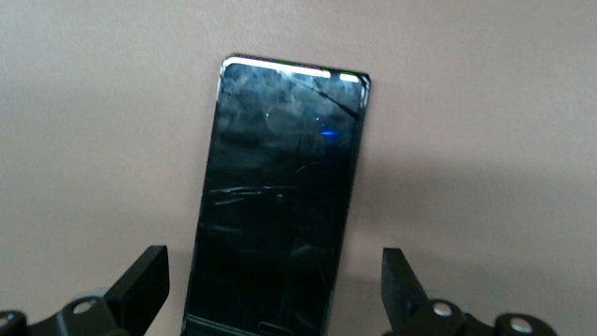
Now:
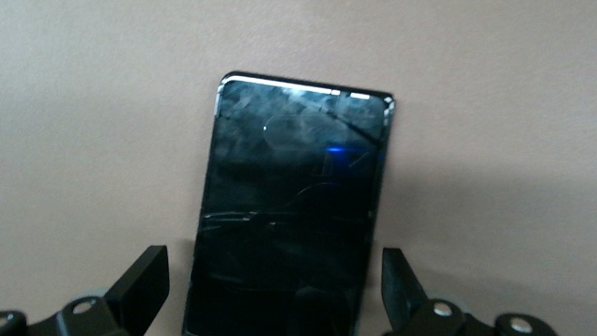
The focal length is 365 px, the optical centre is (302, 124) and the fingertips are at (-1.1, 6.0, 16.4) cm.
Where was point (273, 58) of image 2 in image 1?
[268, 43]
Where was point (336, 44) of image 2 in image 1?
[322, 31]
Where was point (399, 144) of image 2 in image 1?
[375, 120]
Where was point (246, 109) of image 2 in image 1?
[245, 86]
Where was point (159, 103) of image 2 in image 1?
[166, 82]
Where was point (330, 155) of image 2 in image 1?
[316, 125]
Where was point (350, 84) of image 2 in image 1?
[333, 65]
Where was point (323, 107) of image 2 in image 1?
[310, 85]
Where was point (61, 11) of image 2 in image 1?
out of view
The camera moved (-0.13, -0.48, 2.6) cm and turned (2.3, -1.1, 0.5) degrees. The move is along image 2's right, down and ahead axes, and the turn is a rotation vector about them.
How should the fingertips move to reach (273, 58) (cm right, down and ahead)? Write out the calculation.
Same point in image 1: (268, 43)
Lens distortion: small
Without the rotation = (268, 43) rotated by (-2.3, 1.1, -0.5) degrees = (275, 59)
Disparity in x = 275 - 273 = 2 px, too small to triangulate
Depth ~ 15.9 cm
Right of the camera = (x - centre x) * depth / focal length = (273 - 302) * 15.9 / 365 = -1.3 cm
Down from the camera = (y - centre y) * depth / focal length = (58 - 124) * 15.9 / 365 = -2.9 cm
From the fingertips = (right, down, depth) - fingertips = (-1.3, -2.9, 15.9) - (-1.1, 6.0, 16.4) = (-0.2, -8.9, -0.5) cm
Is that point where the fingertips would close? no
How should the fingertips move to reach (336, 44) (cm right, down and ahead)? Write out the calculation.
Same point in image 1: (322, 31)
Lens distortion: small
Without the rotation = (322, 31) rotated by (-2.3, 1.1, -0.5) degrees = (328, 46)
Disparity in x = 328 - 336 = -8 px, too small to triangulate
Depth ~ 15.6 cm
Right of the camera = (x - centre x) * depth / focal length = (336 - 302) * 15.6 / 365 = 1.5 cm
Down from the camera = (y - centre y) * depth / focal length = (44 - 124) * 15.6 / 365 = -3.4 cm
From the fingertips = (right, down, depth) - fingertips = (1.5, -3.4, 15.6) - (-1.1, 6.0, 16.4) = (2.6, -9.4, -0.8) cm
Is that point where the fingertips would close? no
